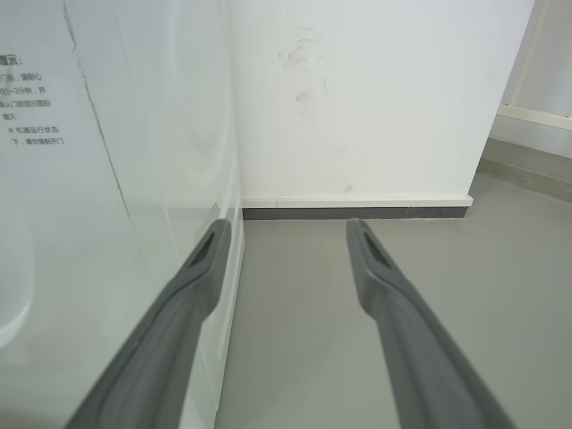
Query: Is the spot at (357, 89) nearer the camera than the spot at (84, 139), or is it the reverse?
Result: The spot at (84, 139) is in front.
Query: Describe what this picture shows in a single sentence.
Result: A gripper's two grey fingers reach out over a plain grey floor, with a shiny white appliance on the left and a white wall with a few scuff marks ahead.
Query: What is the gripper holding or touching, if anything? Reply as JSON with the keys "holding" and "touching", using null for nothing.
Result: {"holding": null, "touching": null}
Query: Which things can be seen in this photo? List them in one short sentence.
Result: In view are two grey gripper fingers, a glossy white appliance with printed Chinese text, a scuffed white wall with a dark baseboard, and a grey floor.
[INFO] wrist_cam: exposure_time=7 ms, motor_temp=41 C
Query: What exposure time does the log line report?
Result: The log line reports an exposure time of 7 ms.
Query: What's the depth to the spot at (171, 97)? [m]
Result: Looks like 0.274 m.
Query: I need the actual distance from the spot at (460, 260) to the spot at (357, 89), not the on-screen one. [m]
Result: My estimate is 0.522 m.
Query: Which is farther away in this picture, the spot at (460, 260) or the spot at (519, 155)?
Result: My answer is the spot at (519, 155).
